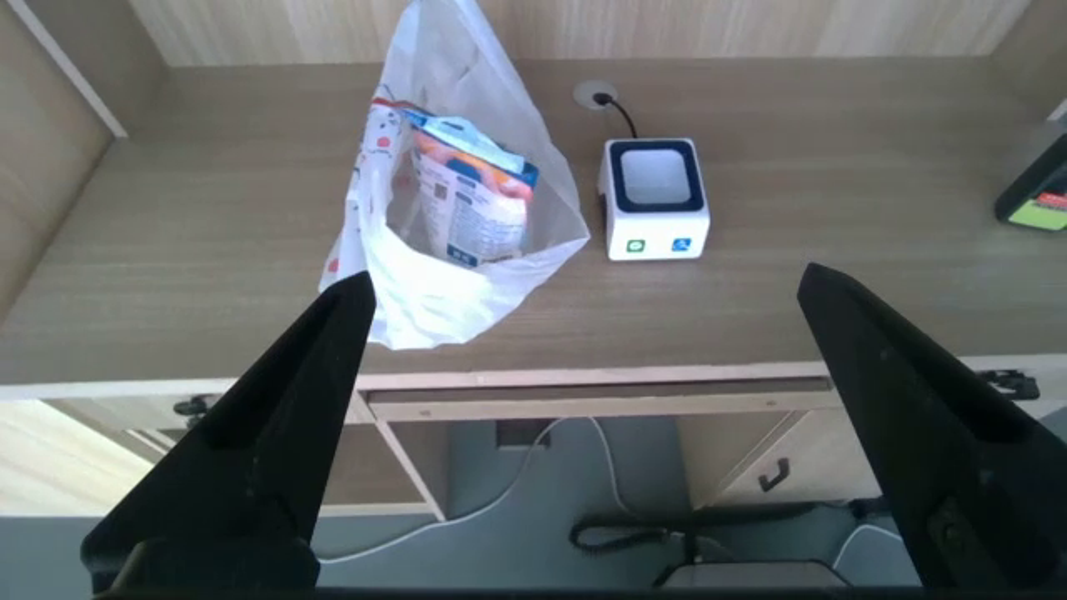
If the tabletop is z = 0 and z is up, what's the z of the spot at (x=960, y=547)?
Roughly 35.8 centimetres

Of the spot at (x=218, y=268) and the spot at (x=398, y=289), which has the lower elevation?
The spot at (x=218, y=268)

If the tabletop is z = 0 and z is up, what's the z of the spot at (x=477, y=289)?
Roughly 8.4 centimetres

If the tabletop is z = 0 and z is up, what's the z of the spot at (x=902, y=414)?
Roughly 35.7 centimetres

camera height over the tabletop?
Roughly 44.2 centimetres

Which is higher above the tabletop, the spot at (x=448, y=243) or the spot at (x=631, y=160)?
The spot at (x=631, y=160)

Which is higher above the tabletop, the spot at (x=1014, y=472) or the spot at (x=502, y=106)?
The spot at (x=1014, y=472)

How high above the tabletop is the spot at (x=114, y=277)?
Roughly 0.0 centimetres

